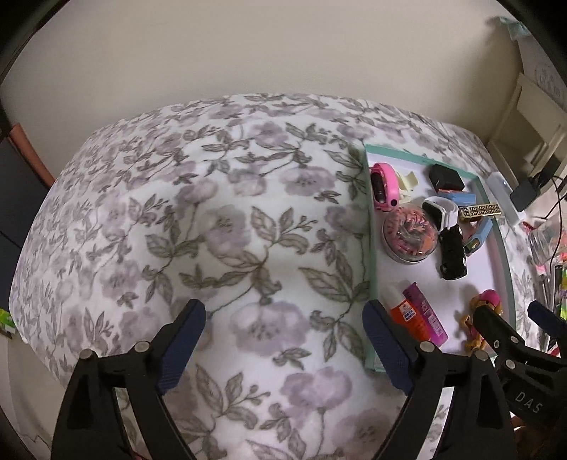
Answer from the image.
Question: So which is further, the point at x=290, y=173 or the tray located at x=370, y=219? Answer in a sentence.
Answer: Ranking the point at x=290, y=173 and the tray located at x=370, y=219 by depth, the farther comes out as the point at x=290, y=173.

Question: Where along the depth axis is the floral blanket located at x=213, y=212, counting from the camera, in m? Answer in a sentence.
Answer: The depth of the floral blanket located at x=213, y=212 is 0.274 m.

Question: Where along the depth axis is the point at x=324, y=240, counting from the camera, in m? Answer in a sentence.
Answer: The point at x=324, y=240 sits 0.249 m from the camera.

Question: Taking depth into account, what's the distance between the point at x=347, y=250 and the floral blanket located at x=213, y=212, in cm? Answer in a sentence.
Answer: The Euclidean distance from the point at x=347, y=250 to the floral blanket located at x=213, y=212 measures 17.6 cm.

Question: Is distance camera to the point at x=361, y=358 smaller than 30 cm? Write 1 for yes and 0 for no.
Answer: 1

